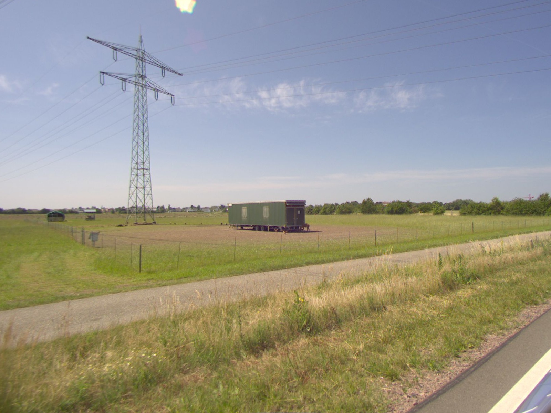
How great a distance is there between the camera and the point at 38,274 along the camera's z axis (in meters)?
13.0

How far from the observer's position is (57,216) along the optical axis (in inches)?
3169

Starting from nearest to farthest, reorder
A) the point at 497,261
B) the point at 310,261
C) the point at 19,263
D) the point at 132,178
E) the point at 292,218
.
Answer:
the point at 497,261
the point at 310,261
the point at 19,263
the point at 292,218
the point at 132,178

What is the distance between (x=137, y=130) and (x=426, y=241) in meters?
51.7

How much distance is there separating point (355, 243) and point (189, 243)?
37.3ft

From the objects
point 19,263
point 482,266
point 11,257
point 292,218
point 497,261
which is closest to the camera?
point 482,266

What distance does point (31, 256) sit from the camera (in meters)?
17.5

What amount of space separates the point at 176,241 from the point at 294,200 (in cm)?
1499

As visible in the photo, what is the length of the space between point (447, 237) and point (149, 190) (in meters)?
50.3

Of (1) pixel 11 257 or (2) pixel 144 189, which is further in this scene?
(2) pixel 144 189

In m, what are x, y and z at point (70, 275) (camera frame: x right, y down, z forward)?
(-7.64, 2.47, 13.07)

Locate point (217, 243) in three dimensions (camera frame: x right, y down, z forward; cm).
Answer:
(-412, 250, 2443)

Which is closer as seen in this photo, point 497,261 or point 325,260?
point 497,261

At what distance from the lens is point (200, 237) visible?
3006 centimetres

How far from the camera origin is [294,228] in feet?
124

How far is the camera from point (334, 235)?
3197 cm

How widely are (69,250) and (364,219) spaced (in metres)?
46.8

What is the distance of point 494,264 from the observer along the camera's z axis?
26.7 feet

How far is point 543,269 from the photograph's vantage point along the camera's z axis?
794cm

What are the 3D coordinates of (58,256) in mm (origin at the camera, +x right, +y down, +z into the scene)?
(-10919, 2411, 17578)

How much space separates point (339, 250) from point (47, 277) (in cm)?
1341

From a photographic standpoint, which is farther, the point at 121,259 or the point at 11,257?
the point at 11,257

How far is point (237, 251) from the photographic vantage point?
18827mm
